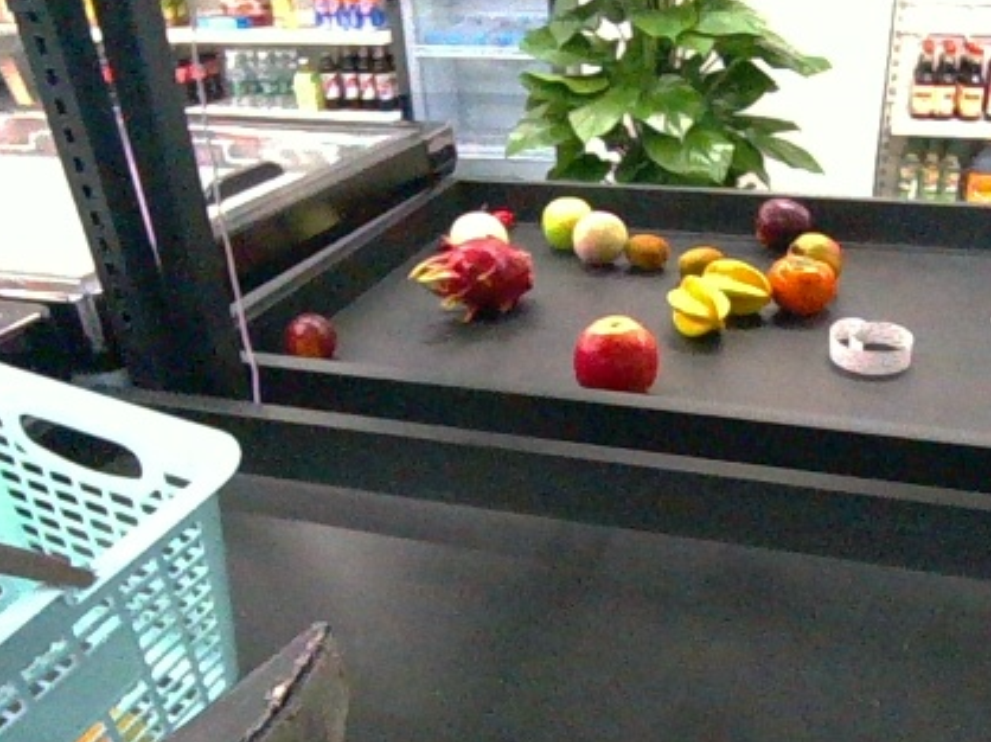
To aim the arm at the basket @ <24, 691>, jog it 26.8 centimetres to the left and 22.3 centimetres down.
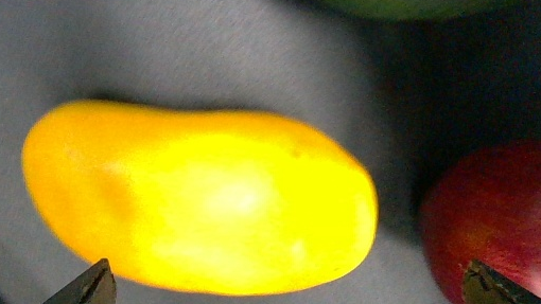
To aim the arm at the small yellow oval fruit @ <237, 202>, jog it 1.0 centimetres to the left and 0.2 centimetres up.
